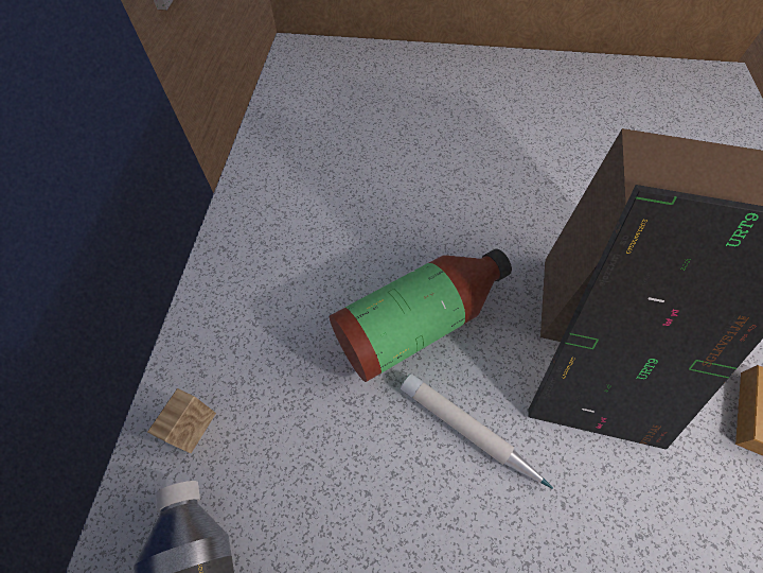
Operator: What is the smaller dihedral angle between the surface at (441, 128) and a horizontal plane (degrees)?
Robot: 0
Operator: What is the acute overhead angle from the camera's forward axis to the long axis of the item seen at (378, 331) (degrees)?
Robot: 58
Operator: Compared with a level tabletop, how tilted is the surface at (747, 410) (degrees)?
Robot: 90
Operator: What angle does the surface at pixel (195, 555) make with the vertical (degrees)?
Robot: 57
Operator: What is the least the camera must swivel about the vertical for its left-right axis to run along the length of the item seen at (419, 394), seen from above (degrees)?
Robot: 37
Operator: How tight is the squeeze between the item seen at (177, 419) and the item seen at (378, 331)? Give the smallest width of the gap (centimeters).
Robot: 13
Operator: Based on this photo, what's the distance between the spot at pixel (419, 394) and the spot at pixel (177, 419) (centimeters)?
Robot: 20
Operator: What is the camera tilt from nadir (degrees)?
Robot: 30
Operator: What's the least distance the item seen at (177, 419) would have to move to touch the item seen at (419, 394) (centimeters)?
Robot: 17
